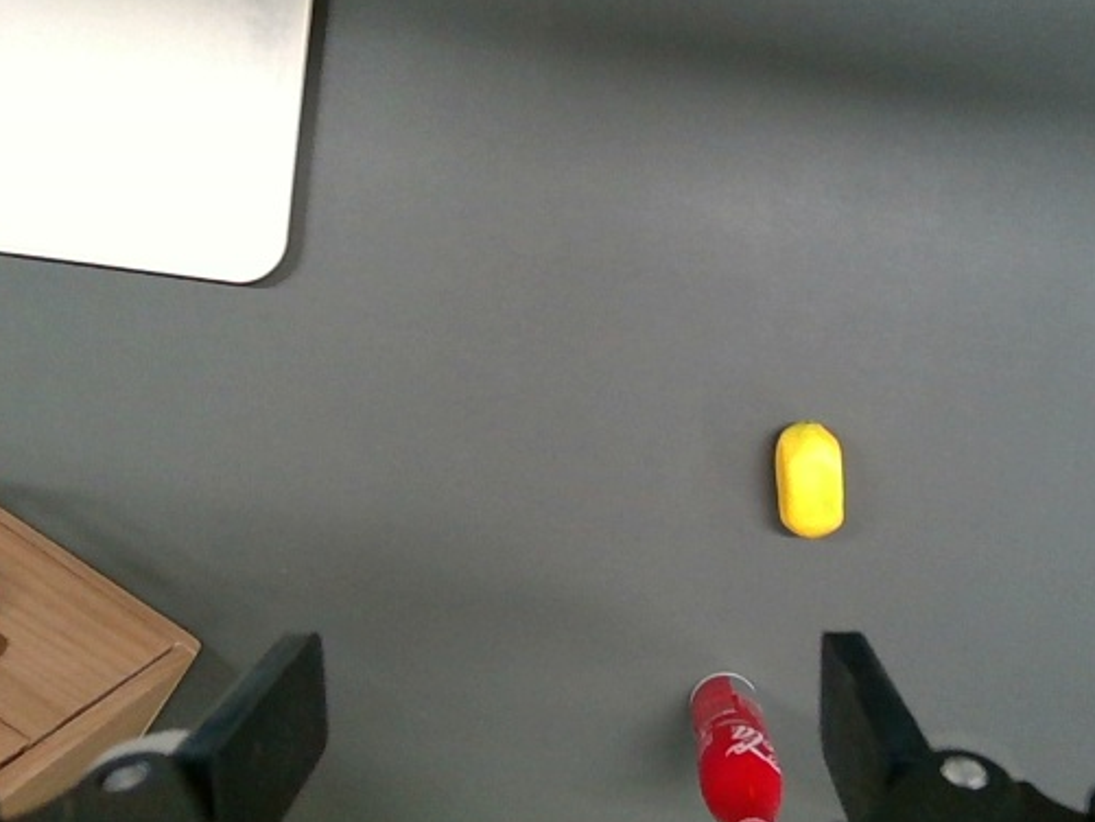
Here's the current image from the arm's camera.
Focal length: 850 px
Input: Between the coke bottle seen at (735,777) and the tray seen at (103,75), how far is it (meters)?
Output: Around 0.652 m.
